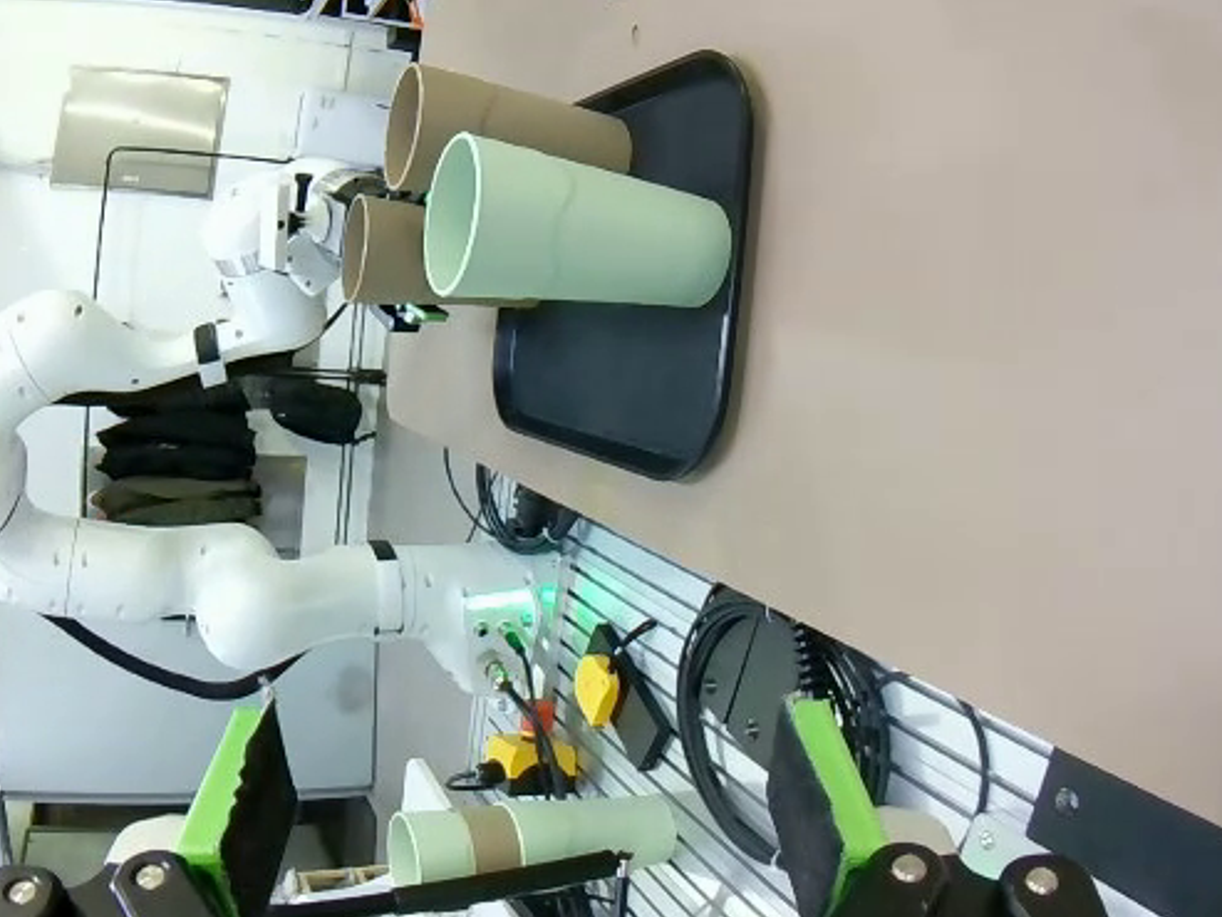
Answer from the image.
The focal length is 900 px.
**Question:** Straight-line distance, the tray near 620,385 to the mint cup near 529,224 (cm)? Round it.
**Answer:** 20 cm

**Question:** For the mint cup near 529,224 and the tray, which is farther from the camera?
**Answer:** The tray

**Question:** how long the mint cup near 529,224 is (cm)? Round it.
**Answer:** 17 cm

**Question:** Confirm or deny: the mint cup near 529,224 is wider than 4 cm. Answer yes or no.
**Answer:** Yes

